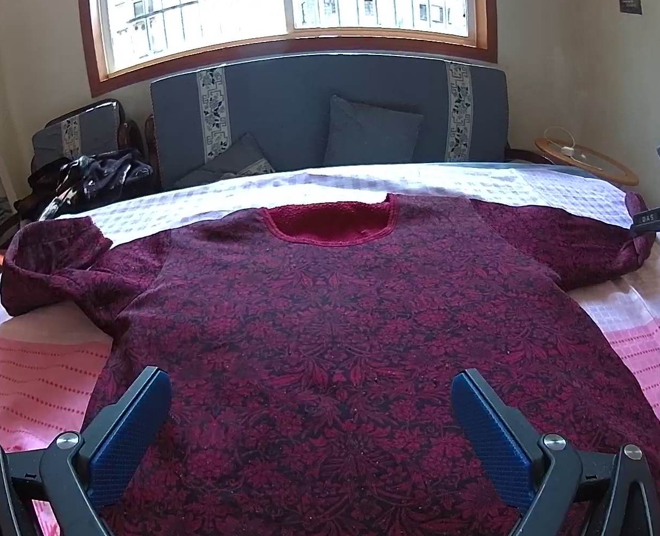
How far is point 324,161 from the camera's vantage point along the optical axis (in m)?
1.27

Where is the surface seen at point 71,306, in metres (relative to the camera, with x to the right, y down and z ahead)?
(-0.285, 0.042, 0.283)

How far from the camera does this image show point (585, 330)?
0.23 meters

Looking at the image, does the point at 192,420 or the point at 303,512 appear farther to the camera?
the point at 192,420

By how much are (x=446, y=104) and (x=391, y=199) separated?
1.07 m

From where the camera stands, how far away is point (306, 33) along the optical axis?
126.8 centimetres

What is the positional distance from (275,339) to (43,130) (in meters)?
1.75

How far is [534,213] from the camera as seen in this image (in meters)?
0.38

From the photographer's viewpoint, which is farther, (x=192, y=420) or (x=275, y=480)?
(x=192, y=420)

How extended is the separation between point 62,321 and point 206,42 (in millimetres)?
1640

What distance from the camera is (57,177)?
1000 millimetres

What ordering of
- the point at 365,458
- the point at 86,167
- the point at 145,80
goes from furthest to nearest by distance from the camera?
1. the point at 145,80
2. the point at 86,167
3. the point at 365,458

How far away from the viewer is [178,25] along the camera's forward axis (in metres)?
1.24

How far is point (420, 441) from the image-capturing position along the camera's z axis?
16.6cm

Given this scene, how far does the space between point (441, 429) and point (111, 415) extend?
6.74 inches

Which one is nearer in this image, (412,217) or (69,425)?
(69,425)

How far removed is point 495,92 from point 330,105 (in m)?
0.76

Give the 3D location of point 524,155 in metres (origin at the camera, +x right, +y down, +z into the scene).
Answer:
(0.843, -0.483, 1.187)

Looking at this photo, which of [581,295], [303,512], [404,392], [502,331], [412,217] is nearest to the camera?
[303,512]

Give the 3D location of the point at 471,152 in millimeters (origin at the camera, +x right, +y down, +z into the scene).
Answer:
(633, -511, 1308)

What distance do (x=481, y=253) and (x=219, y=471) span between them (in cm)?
31.1

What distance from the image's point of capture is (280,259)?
0.33 meters

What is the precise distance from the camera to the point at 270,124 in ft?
3.99
